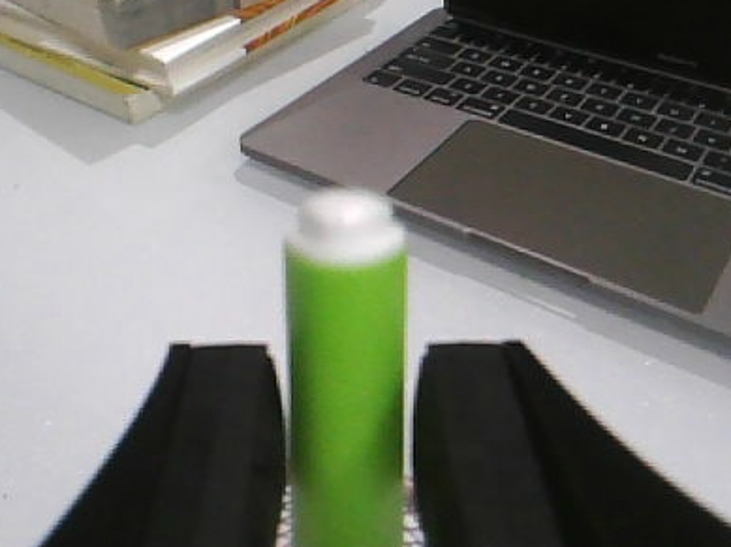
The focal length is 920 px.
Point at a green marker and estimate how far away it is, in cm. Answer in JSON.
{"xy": [346, 260], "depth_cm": 10.5}
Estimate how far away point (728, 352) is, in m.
0.345
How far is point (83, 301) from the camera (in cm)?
36.0
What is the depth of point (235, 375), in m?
0.106
